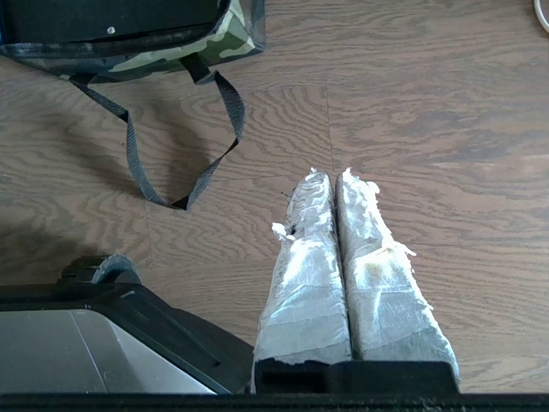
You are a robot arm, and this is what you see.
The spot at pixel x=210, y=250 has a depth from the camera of 603 mm.
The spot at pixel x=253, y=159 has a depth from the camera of 581 mm.
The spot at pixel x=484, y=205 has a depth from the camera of 533 mm.
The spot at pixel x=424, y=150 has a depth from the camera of 540 mm.
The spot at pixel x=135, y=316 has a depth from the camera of 369 mm.
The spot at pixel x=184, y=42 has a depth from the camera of 426 mm.
